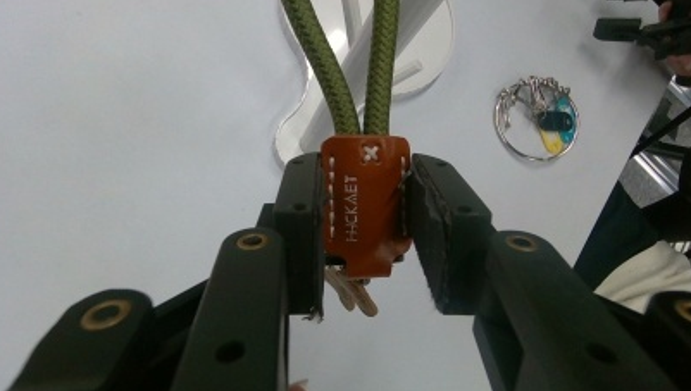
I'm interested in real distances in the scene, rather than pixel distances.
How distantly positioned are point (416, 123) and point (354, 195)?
261 mm

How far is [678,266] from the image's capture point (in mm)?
469

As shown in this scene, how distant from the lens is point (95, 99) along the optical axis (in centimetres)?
26.4

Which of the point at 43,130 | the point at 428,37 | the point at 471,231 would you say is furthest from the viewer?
the point at 428,37

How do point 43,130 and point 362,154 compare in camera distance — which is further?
point 43,130

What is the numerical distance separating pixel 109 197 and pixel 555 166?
404mm

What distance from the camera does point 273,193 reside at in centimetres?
29.2

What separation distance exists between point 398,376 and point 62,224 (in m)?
0.27

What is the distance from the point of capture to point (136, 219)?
0.850 feet

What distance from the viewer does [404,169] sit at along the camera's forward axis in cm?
10.2

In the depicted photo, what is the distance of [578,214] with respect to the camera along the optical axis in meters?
0.39

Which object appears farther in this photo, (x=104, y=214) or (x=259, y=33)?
(x=259, y=33)

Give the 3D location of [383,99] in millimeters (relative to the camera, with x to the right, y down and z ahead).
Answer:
(10, -27, 104)

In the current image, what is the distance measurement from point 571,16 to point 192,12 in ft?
1.37

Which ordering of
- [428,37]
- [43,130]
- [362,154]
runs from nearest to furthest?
[362,154] < [43,130] < [428,37]

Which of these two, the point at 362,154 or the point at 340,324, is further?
the point at 340,324

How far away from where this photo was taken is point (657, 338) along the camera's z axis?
0.06 meters

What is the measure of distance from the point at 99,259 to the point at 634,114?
1.839 feet

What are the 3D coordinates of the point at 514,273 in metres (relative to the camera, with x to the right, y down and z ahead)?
(0.030, 0.014, 0.066)

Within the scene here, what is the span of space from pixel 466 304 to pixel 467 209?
0.070ft

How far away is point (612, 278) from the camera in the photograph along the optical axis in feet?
1.47

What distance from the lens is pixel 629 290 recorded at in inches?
17.26

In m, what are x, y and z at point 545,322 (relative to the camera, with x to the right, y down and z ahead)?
(0.029, 0.019, 0.055)
